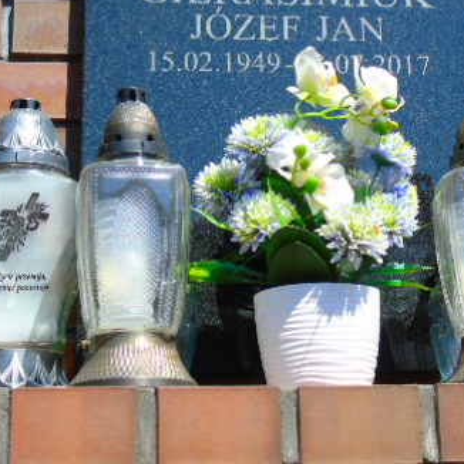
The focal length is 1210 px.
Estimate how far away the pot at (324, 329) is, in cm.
120.7
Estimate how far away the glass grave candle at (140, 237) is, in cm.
122.2
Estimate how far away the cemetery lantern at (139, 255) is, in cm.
122.2
